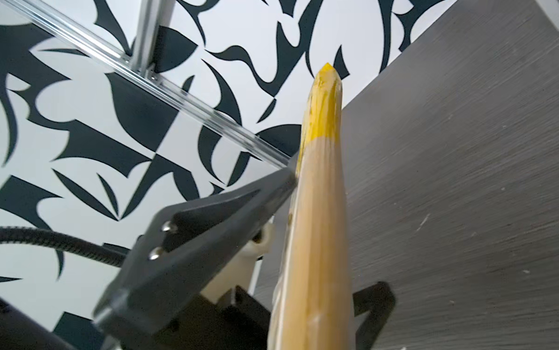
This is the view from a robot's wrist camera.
**Question:** What's the distance to the surface at (215, 187) from the camera position? Tell me briefly.
**Answer:** 781mm, roughly.

**Question:** Kindly provide the distance between the surface at (274, 89) and the surface at (106, 132). Tell me briefly.
**Answer:** Roughly 360mm.

**Question:** Looking at this photo, what's the depth of the surface at (451, 130)? Tell me briefly.
**Answer:** About 334mm from the camera.

**Question:** What distance separates the surface at (274, 89) from the camera? Tell me briefly.
**Answer:** The depth is 730mm.

**Question:** Judge whether the surface at (106, 132) lies more than 500mm away from the camera. Yes or no?
**Answer:** yes

**Question:** Which object has the greater depth, the surface at (552, 62) or the surface at (28, 216)? Tell me briefly.
**Answer:** The surface at (28, 216), it's more distant.

